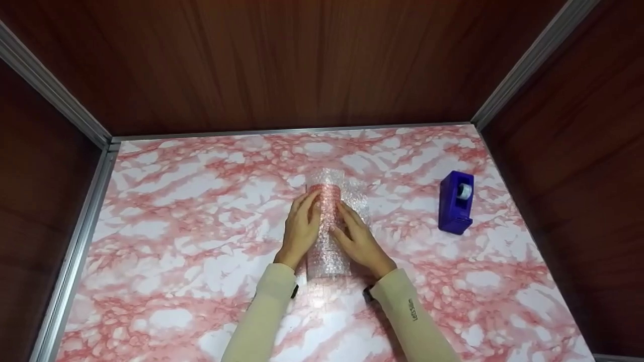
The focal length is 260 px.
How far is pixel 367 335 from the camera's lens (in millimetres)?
566

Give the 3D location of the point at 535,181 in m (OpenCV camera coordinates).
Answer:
(0.618, -0.004, 0.749)

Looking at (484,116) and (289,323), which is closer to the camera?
(289,323)

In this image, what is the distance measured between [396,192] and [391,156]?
122mm

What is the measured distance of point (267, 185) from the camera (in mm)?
722

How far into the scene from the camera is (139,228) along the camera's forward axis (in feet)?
2.13

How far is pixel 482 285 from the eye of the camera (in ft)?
2.07

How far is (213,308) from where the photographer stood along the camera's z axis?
574 millimetres

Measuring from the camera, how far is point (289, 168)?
756 millimetres

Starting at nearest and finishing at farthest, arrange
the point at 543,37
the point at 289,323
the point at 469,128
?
the point at 289,323
the point at 543,37
the point at 469,128

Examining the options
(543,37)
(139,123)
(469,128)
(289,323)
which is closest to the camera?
(289,323)

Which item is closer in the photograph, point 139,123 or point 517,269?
point 517,269

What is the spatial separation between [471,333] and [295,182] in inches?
21.26

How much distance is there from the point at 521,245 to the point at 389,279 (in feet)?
1.39

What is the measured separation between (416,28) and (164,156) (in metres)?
0.74

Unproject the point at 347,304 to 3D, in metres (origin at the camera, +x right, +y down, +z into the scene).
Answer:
(0.069, 0.272, 0.595)

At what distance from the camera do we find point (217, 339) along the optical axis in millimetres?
547

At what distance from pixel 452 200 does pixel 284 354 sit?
52.9 cm

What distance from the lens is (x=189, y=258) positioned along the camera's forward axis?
0.62 meters

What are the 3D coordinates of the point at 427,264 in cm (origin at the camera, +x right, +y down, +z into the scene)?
(27.1, 19.9, 64.7)

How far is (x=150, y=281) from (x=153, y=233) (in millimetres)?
114

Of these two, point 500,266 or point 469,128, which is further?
point 469,128

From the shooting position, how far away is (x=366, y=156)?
79.4 centimetres
